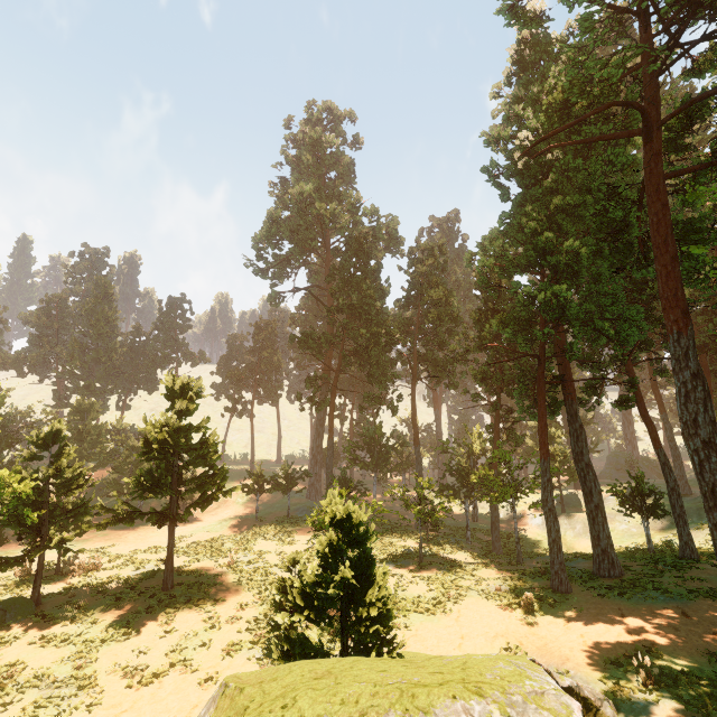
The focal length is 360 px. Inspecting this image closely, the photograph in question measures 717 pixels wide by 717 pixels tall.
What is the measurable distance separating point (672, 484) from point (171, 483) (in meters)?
28.5

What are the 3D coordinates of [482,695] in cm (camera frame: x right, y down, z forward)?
(143, 389, 414)

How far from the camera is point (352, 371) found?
51.2 meters

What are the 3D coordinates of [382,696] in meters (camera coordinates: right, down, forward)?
(0.29, 4.01, 4.25)

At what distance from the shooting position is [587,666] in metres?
11.3

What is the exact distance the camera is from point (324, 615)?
26.1ft

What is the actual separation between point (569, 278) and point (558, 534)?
12.9m

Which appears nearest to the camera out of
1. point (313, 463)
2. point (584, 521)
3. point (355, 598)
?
point (355, 598)

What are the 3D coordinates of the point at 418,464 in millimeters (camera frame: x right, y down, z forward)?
(5742, 10142, 34344)

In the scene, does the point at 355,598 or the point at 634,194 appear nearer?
the point at 355,598

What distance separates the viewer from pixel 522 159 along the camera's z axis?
66.5 feet

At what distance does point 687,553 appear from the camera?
19.7 metres

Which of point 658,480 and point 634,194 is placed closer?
point 634,194

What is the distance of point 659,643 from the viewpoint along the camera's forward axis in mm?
12242

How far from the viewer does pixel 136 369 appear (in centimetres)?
6919

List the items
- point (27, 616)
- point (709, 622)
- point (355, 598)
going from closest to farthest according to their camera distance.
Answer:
point (355, 598) < point (709, 622) < point (27, 616)

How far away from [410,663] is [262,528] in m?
28.8

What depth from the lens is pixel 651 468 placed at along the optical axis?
170 ft

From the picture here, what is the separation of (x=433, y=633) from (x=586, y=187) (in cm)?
2300

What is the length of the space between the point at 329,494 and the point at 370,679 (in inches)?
186

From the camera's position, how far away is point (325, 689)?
4.62 metres

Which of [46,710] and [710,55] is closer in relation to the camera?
[46,710]

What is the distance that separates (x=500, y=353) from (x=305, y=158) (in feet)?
106
